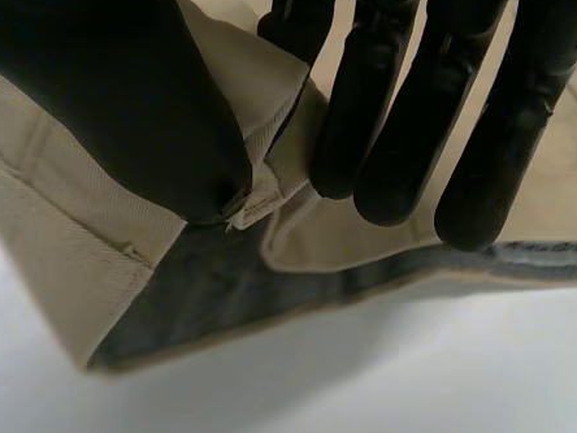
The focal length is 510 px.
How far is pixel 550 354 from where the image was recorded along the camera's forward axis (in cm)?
21.0

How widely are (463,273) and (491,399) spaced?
5.1cm

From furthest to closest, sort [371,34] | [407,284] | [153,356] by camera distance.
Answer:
[407,284] → [153,356] → [371,34]

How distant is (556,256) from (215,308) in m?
0.16

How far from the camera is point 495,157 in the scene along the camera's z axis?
0.370ft

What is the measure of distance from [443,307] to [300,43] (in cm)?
12.0

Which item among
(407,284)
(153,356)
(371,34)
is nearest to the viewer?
(371,34)

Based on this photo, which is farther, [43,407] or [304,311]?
[304,311]

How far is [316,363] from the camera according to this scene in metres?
0.18

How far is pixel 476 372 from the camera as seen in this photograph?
196 mm

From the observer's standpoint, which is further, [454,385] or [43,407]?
[454,385]

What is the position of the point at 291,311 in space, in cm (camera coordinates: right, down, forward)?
(0.1, 3.4, 18.2)

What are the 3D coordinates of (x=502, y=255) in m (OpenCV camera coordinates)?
(0.093, 0.017, 0.217)

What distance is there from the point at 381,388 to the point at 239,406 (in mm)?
52

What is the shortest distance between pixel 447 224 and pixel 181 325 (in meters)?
0.09

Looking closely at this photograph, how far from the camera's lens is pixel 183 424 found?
0.16 meters

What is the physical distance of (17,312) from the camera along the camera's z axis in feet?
0.51

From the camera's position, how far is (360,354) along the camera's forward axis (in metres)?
0.18

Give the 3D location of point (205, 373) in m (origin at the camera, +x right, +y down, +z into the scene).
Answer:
(-0.027, 0.051, 0.165)

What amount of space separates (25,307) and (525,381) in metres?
0.19

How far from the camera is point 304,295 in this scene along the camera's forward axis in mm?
186

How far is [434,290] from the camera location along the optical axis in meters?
0.21

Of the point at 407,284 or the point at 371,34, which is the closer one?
the point at 371,34
